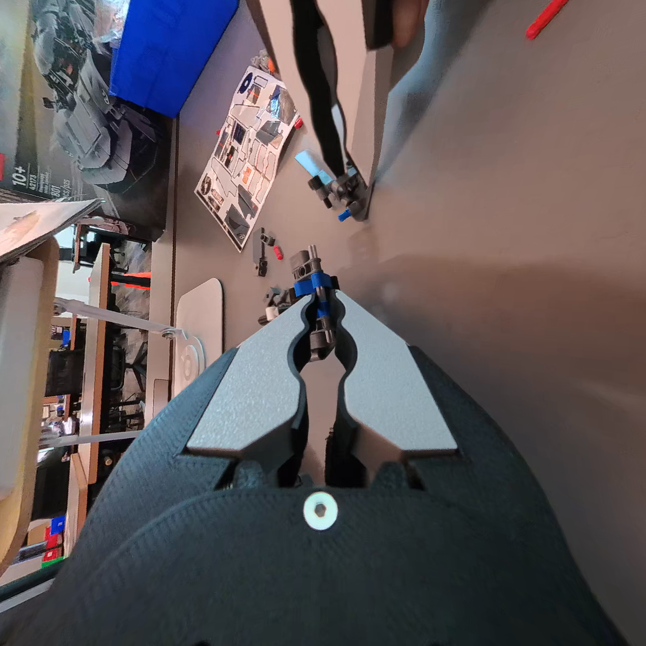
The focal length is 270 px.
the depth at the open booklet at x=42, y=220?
Roughly 0.284 metres.
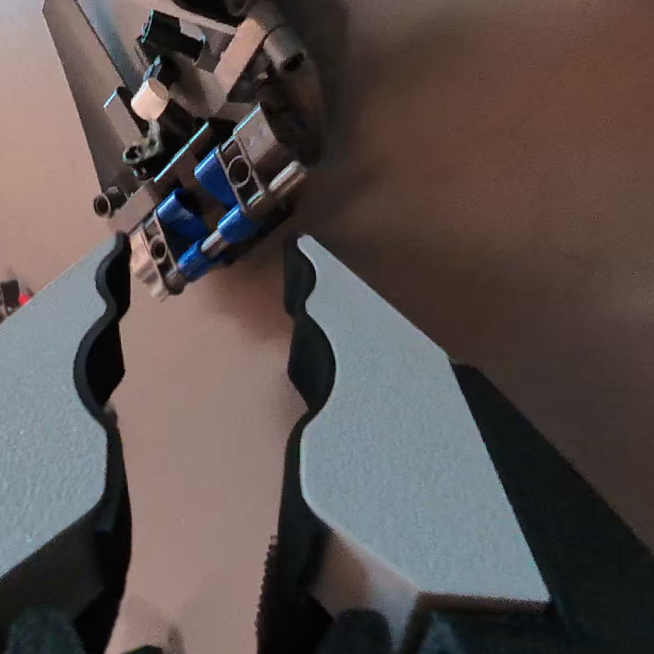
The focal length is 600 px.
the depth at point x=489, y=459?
Roughly 0.084 metres.
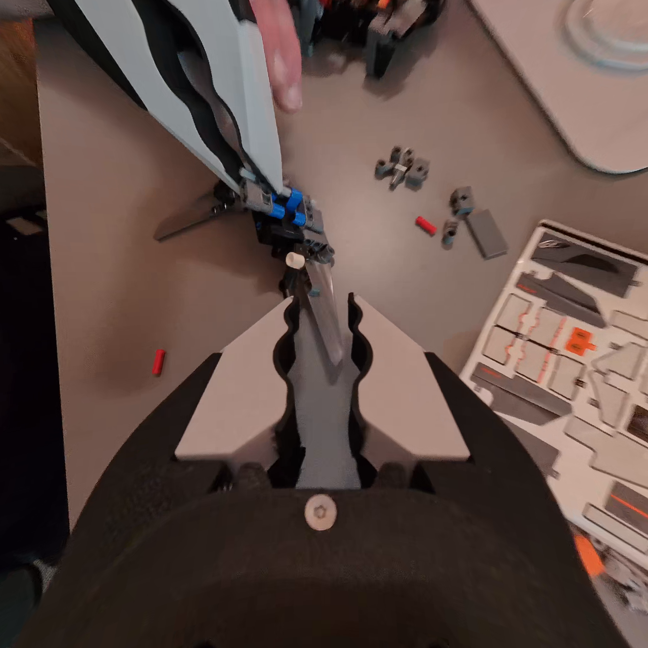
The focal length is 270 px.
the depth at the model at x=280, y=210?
Roughly 0.154 metres.
